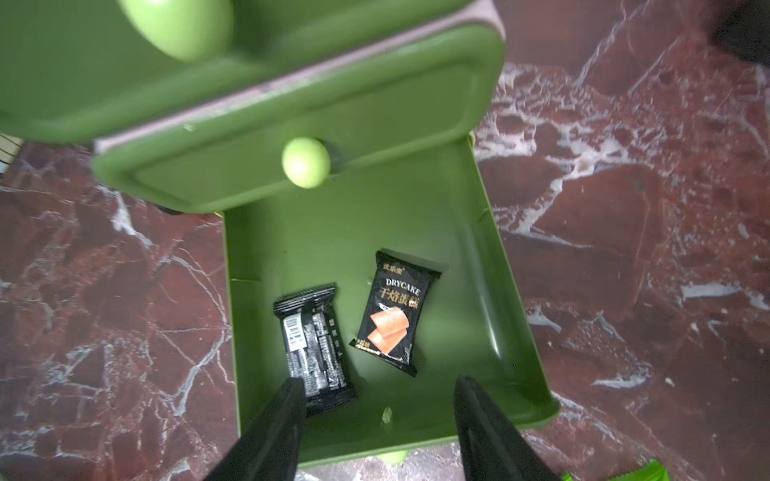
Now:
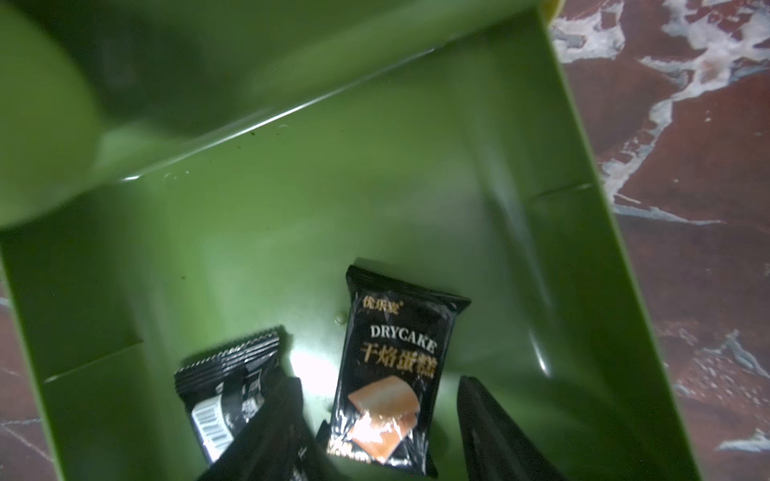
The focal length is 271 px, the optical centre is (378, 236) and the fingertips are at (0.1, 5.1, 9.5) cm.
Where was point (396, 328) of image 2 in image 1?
[400, 282]
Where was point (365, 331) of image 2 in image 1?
[383, 281]
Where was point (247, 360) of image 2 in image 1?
[316, 296]
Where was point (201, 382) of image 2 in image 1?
[289, 307]
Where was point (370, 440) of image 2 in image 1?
[380, 341]
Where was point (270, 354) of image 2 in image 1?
[328, 295]
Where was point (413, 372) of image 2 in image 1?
[407, 306]
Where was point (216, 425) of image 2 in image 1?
[297, 328]
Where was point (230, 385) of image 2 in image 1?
[305, 309]
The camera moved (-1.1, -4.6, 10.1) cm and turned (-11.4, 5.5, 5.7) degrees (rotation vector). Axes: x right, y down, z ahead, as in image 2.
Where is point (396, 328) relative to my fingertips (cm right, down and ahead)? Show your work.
Match in image 1: (400, 282)
Lens distortion: small
Corrected for the turn = (400, 282) rotated by (11.4, -5.5, -5.7) degrees = (375, 227)
Parallax in y = 227 - 328 = -101 px
Pixels from centre = 227 - 236 = -9 px
Depth = (focal length * move down - pixels from centre * move ahead) / parallax = (271 * (-4.6) - (-9) * 10.1) / (-101) = (-1246.6 - (-90.9)) / (-101) = -1155.7 / (-101) = 11.4 cm
Right of the camera: about 0.8 cm
Down from the camera: about 3.6 cm
From the fingertips = (right, down, depth) - fingertips = (0.8, 3.6, 11.4) - (0.1, 5.1, 9.5) = (0.7, -1.5, 1.9) cm
Between the fingers? no
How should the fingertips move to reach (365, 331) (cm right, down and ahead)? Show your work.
Match in image 1: (383, 281)
Lens distortion: small
Corrected for the turn = (383, 281) rotated by (11.4, -5.5, -5.7) degrees = (359, 227)
Parallax in y = 227 - 331 = -104 px
Pixels from centre = 227 - 236 = -9 px
Depth = (focal length * move down - pixels from centre * move ahead) / parallax = (271 * (-4.6) - (-9) * 10.1) / (-104) = (-1246.6 - (-90.9)) / (-104) = -1155.7 / (-104) = 11.1 cm
Right of the camera: about -0.5 cm
Down from the camera: about 3.7 cm
From the fingertips = (right, down, depth) - fingertips = (-0.5, 3.7, 11.1) - (0.1, 5.1, 9.5) = (-0.6, -1.4, 1.6) cm
Between the fingers? no
